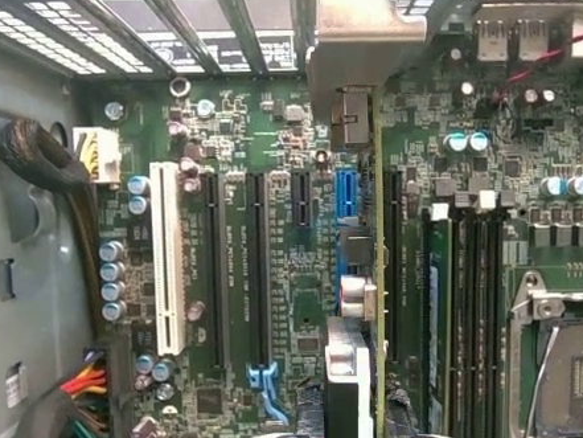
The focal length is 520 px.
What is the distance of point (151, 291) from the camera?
0.809ft

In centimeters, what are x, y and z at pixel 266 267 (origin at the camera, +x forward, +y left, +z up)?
(24.2, 1.1, -2.3)

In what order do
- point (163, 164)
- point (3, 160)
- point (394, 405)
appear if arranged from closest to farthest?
point (394, 405) → point (3, 160) → point (163, 164)

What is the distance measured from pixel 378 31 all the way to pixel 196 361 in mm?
182

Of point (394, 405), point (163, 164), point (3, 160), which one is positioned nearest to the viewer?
point (394, 405)

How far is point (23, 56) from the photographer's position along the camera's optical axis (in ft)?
0.642

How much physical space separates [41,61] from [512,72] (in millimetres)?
197

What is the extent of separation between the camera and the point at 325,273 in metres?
0.244

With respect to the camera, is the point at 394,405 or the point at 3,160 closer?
the point at 394,405

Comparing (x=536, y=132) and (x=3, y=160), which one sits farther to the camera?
(x=536, y=132)

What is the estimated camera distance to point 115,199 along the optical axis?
0.246 meters

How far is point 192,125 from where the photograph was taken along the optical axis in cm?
24.4

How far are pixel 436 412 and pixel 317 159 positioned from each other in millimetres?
125

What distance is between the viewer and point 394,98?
0.240 m

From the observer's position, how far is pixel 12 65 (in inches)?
7.74

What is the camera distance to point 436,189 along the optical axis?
0.775 ft

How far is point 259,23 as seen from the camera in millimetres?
241

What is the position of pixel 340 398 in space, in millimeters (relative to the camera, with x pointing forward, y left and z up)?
(120, -12, -42)

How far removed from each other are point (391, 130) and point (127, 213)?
12.8 cm

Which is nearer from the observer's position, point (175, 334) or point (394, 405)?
point (394, 405)

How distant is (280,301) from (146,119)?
104 millimetres

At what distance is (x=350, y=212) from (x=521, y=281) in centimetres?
8.8

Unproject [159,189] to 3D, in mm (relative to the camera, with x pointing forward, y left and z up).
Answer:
(233, 58, 13)
